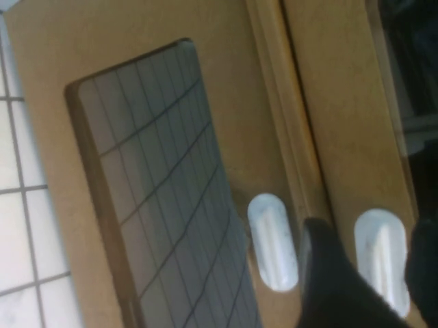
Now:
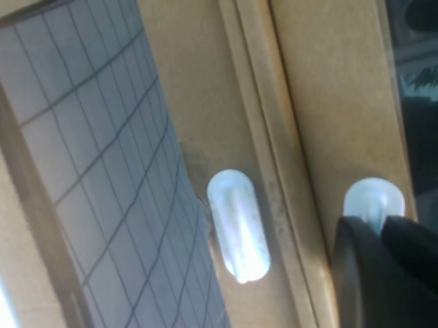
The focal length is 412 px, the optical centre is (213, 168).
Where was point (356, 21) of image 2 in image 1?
[365, 79]
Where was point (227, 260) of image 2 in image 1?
[262, 271]
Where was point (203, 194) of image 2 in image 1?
[244, 214]
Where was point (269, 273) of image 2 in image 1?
[297, 284]
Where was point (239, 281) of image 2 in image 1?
[272, 290]
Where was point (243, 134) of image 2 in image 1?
[277, 165]
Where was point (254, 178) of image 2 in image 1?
[286, 201]
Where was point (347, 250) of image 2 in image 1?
on the gripper
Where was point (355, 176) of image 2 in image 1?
[369, 200]
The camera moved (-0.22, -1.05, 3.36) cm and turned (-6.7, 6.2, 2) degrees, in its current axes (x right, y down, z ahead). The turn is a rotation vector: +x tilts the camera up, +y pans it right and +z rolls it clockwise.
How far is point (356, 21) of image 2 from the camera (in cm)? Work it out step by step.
In image 1: (365, 79)
Lens distortion: small
Corrected for the turn = (365, 79) rotated by (6.7, -6.2, -2) degrees = (316, 26)
Parallax in x = 316 - 356 = -40 px
Pixels from centre = 316 - 213 = 103 px
Depth = (focal length * move right - pixels from centre * move ahead) / parallax = (412 * (-0.22) - 103 * 3.36) / (-40) = (-90.64 - 346.08) / (-40) = -436.72 / (-40) = 10.9 cm
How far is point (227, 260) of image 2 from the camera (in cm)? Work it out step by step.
In image 1: (262, 271)
Lens distortion: small
Corrected for the turn = (262, 271) rotated by (6.7, -6.2, -2) degrees = (219, 220)
Parallax in y = 220 - 260 = -40 px
Pixels from centre = 220 - 168 = 52 px
Depth = (focal length * move down - pixels from centre * move ahead) / parallax = (412 * (-1.05) - 52 * 3.36) / (-40) = (-432.6 - 174.72) / (-40) = -607.32 / (-40) = 15.2 cm
